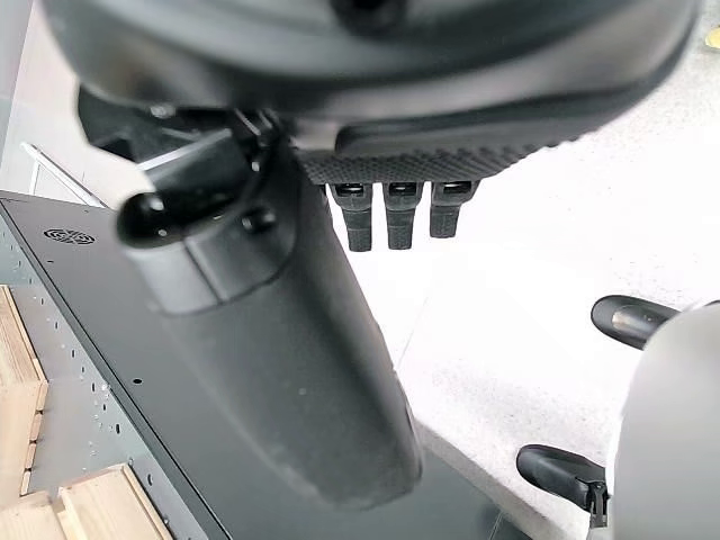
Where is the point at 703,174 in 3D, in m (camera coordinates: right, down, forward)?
(0.476, -0.148, 0.464)

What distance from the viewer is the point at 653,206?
0.493 m

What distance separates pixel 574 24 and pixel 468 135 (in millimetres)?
22

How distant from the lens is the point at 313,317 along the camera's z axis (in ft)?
0.212

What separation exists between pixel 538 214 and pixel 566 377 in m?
0.267

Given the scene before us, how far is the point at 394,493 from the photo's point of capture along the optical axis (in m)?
0.090

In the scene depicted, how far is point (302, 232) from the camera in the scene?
0.062 metres

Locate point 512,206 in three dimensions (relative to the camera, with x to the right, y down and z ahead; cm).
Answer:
(26.2, -13.0, 58.5)

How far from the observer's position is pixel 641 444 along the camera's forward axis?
0.148m

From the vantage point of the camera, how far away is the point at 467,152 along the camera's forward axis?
0.239 feet

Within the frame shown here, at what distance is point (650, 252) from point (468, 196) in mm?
525

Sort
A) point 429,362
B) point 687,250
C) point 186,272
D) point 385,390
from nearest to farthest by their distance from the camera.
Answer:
1. point 186,272
2. point 385,390
3. point 687,250
4. point 429,362

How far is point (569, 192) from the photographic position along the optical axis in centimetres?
54.5

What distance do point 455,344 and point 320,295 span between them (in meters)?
0.603

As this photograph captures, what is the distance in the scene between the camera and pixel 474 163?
0.081 meters

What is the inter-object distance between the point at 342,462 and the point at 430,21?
8.3 cm

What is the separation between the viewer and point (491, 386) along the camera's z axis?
1.947 feet

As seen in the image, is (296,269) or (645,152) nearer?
(296,269)

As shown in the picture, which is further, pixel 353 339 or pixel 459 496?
pixel 459 496

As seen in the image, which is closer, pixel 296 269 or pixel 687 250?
pixel 296 269

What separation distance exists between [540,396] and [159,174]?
0.631 meters

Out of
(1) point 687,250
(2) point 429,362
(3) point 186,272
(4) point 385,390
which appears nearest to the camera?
(3) point 186,272

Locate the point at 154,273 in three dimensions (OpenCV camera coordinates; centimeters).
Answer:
(-3.3, -0.1, 5.4)
